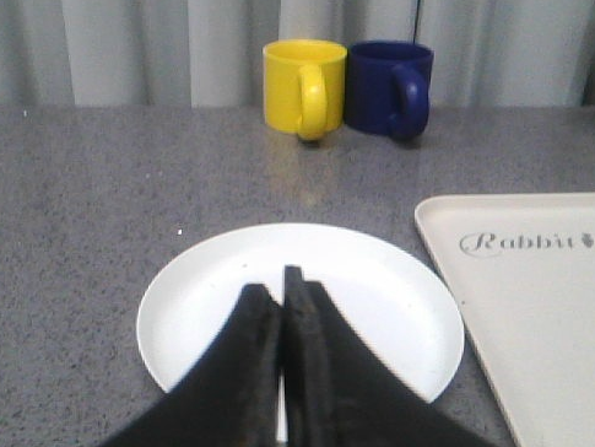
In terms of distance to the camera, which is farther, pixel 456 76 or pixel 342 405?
pixel 456 76

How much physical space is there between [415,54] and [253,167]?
0.229 metres

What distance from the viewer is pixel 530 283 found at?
407 millimetres

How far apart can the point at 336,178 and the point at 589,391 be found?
0.896ft

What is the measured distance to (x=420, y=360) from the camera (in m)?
0.344

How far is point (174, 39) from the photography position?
68.2cm

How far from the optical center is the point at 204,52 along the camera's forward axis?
66.2 cm

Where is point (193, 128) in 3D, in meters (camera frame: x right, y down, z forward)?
(-0.112, -0.102, 0.636)

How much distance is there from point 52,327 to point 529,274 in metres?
0.309

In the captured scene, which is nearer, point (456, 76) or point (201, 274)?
point (201, 274)

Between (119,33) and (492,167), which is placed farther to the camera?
(119,33)

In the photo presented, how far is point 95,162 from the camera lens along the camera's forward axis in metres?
0.562

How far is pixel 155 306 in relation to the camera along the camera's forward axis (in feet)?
1.189

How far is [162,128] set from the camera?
635mm

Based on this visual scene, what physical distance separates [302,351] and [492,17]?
658 millimetres

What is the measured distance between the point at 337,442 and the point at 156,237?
40.0cm

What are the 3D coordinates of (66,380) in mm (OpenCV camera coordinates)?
(-125, 84, 331)

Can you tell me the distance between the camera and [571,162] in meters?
0.573

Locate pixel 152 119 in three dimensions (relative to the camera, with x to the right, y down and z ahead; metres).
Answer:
(-0.160, -0.115, 0.656)

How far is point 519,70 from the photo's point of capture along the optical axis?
2.268 ft

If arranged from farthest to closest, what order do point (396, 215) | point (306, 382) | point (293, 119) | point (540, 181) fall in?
1. point (293, 119)
2. point (540, 181)
3. point (396, 215)
4. point (306, 382)

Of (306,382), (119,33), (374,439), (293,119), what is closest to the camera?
(374,439)

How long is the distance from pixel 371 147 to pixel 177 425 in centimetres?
54.5
